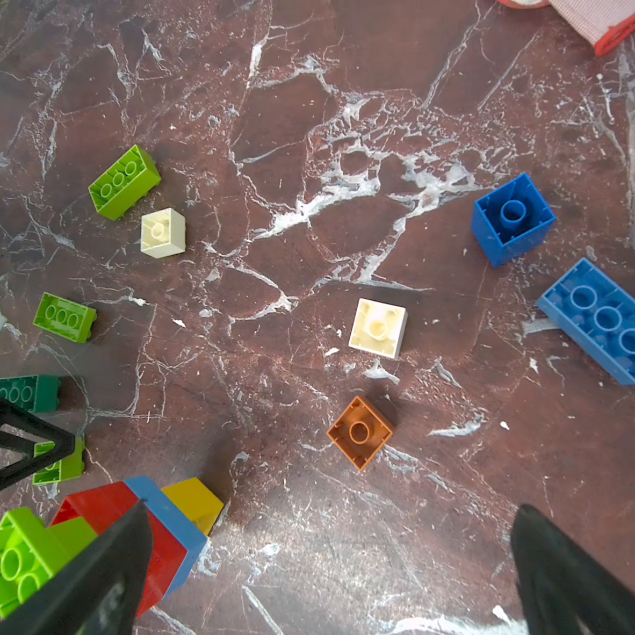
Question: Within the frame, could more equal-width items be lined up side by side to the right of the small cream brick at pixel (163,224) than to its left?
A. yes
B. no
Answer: A.

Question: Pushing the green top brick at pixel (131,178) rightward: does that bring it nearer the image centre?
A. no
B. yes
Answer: B.

